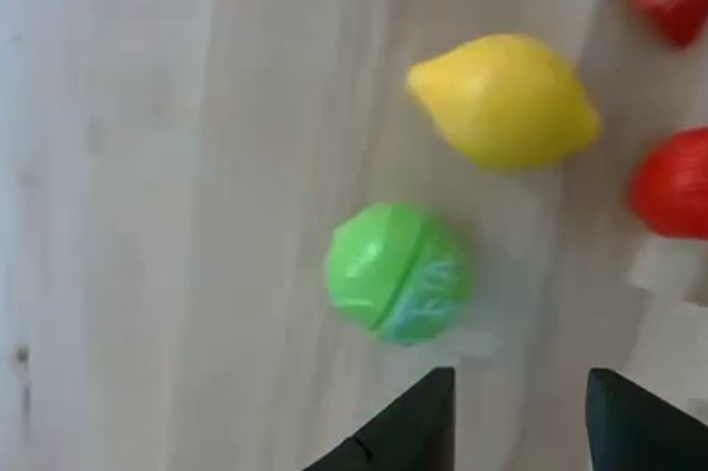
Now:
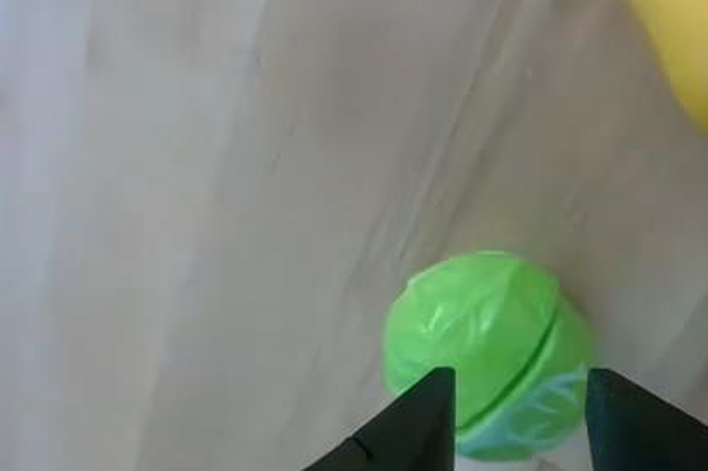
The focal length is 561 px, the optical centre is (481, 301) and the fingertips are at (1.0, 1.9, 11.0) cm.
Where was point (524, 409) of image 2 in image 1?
[418, 290]
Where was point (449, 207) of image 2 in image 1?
[354, 185]
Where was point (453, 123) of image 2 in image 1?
[344, 132]
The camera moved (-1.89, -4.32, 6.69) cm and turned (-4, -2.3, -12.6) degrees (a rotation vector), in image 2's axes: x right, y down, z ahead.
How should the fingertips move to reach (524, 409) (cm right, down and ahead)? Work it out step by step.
Same point in image 1: (418, 290)
Lens distortion: small
With the camera's turn undone = (418, 290) rotated by (4, 2.3, 12.6) degrees = (449, 240)
Disparity in y = 240 - 409 = -169 px
Pixels from centre = 240 - 301 = -61 px
Depth = (focal length * move down - pixels from centre * move ahead) / disparity = (561 * (-4.32) - (-61) * 6.69) / (-169) = (-2423.52 - (-408.09)) / (-169) = -2015.43 / (-169) = 11.9 cm
Right of the camera = (x - centre x) * depth / focal length = (524 - 481) * 11.9 / 561 = 0.9 cm
Down from the camera = (y - centre y) * depth / focal length = (409 - 301) * 11.9 / 561 = 2.3 cm
From the fingertips = (right, down, depth) - fingertips = (0.9, 2.3, 11.9) - (1.0, 1.9, 11.0) = (-0.1, 0.4, 0.9) cm
Would the fingertips close on that exact spot? maybe
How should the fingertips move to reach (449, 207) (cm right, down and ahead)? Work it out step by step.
Same point in image 1: (354, 185)
Lens distortion: small
With the camera's turn undone = (354, 185) rotated by (4, 2.3, 12.6) degrees = (408, 122)
Disparity in y = 122 - 207 = -85 px
Pixels from centre = 122 - 301 = -179 px
Depth = (focal length * move down - pixels from centre * move ahead) / disparity = (561 * (-4.32) - (-179) * 6.69) / (-85) = (-2423.52 - (-1197.51)) / (-85) = -1226.01 / (-85) = 14.4 cm
Right of the camera = (x - centre x) * depth / focal length = (449 - 481) * 14.4 / 561 = -0.8 cm
Down from the camera = (y - centre y) * depth / focal length = (207 - 301) * 14.4 / 561 = -2.4 cm
From the fingertips = (right, down, depth) - fingertips = (-0.8, -2.4, 14.4) - (1.0, 1.9, 11.0) = (-1.8, -4.3, 3.4) cm
Would the fingertips close on that exact spot? no
